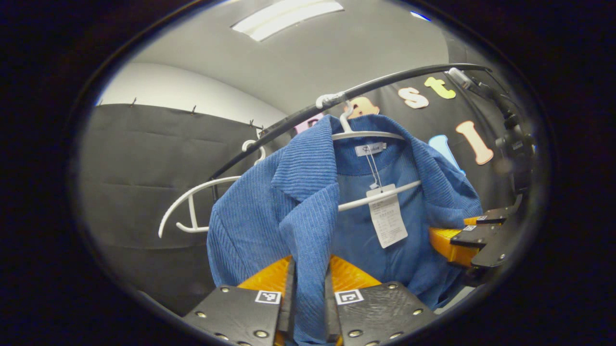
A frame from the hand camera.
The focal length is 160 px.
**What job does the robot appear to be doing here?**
Handling clothing on a hanger

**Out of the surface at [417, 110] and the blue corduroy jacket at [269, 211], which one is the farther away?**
the surface at [417, 110]

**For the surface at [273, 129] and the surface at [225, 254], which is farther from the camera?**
the surface at [273, 129]

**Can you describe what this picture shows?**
Black and yellow grippers are at a blue garment on a white hanger, which hangs from a dark rail in front of a dark backdrop with colourful letters.

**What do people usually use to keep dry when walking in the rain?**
An umbrella or raincoat

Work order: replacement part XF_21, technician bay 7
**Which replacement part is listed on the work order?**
XF_21

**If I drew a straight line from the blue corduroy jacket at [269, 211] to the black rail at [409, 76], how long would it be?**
29.2 cm

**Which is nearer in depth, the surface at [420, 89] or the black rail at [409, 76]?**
the black rail at [409, 76]

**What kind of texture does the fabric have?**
Ribbed, with raised lines

